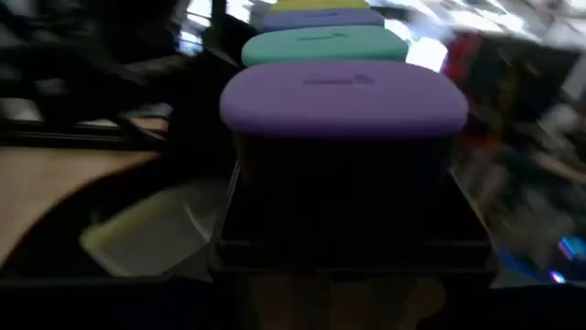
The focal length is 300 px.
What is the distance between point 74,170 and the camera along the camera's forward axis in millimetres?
488

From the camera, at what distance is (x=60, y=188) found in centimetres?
44.0

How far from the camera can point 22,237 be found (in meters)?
0.339

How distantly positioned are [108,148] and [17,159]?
0.430ft

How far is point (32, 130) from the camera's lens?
1.725ft

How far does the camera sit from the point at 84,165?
1.671 ft

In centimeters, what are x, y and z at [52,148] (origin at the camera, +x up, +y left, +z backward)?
(3.4, 43.9, -53.0)

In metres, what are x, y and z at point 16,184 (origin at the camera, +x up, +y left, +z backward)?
(-0.026, 0.402, -0.423)

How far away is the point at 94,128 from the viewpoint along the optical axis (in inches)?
23.08

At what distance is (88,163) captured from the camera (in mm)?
514

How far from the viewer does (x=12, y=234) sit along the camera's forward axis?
347mm

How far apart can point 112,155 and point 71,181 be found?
10.6 centimetres

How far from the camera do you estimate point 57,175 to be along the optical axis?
464 mm

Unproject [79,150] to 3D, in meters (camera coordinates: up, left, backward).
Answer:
(0.030, 0.402, -0.545)
